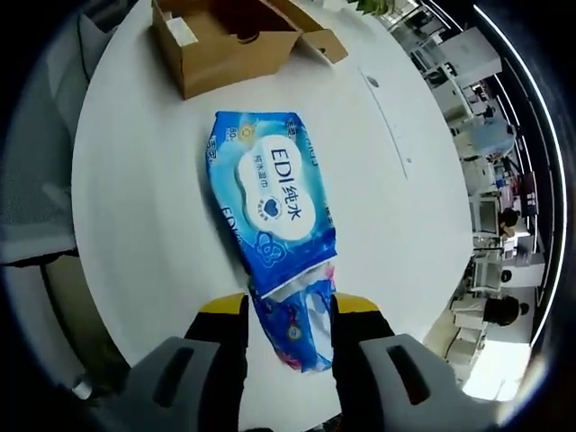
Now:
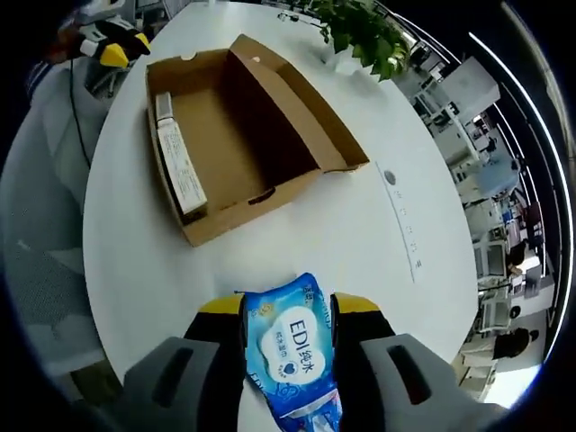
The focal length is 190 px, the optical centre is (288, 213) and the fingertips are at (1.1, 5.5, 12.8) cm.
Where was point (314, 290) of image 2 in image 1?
[297, 124]
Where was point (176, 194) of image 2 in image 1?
[172, 33]
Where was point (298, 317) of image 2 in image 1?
[280, 145]
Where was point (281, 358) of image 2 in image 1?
[261, 189]
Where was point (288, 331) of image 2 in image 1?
[269, 157]
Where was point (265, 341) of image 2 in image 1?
[243, 164]
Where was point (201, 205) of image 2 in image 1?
[193, 42]
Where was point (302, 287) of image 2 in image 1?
[284, 120]
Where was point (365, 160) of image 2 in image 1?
[345, 54]
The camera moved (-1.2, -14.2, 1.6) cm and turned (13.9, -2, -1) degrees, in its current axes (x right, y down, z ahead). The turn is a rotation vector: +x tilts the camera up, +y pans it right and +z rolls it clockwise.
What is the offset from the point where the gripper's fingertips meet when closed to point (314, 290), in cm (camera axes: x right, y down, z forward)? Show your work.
Match in image 1: (297, 124)
Lens distortion: too large to triangulate
Estimated depth ≈ 20.9 cm
Right of the camera ≈ 3.0 cm
Down from the camera ≈ 9.1 cm
From the fingertips = (right, down, depth) − fingertips = (3.0, 9.1, 20.9) − (1.1, 5.5, 12.8) = (1.9, 3.6, 8.1) cm
Between the fingers? no
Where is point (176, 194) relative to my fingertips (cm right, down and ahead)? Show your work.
Match in image 1: (172, 33)
Lens distortion: too large to triangulate
Estimated depth ≈ 16.2 cm
Right of the camera ≈ -10.9 cm
Down from the camera ≈ -1.8 cm
From the fingertips = (right, down, depth) − fingertips = (-10.9, -1.8, 16.2) − (1.1, 5.5, 12.8) = (-12.0, -7.3, 3.4) cm
Between the fingers? no
